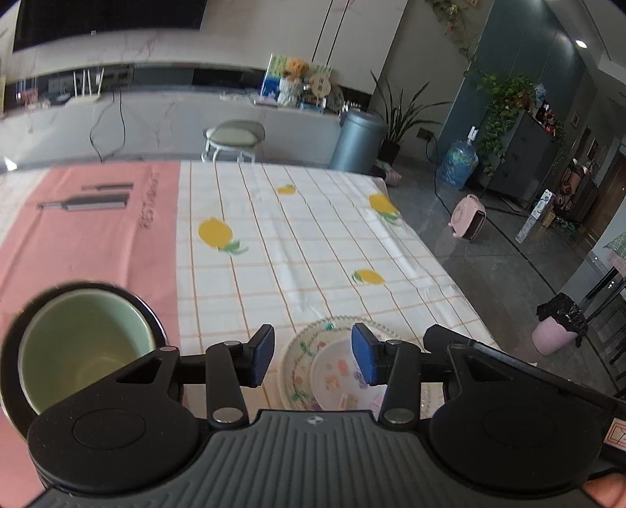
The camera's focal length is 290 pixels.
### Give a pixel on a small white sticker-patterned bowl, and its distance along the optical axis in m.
(337, 375), 0.253 meters

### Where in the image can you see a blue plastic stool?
This photo doesn't show any blue plastic stool.

